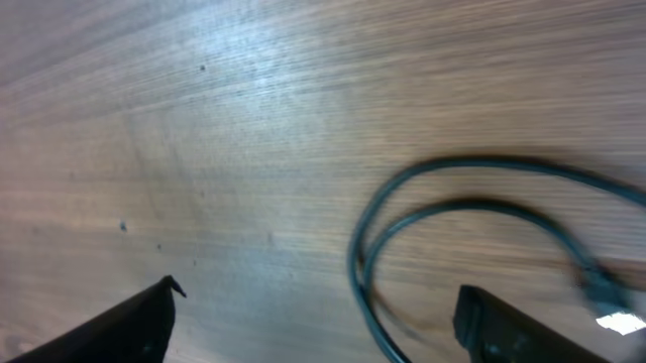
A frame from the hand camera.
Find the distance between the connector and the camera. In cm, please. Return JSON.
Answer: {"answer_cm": 16}
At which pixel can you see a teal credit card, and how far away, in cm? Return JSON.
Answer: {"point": null, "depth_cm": null}
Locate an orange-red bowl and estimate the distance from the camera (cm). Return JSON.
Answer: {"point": null, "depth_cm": null}
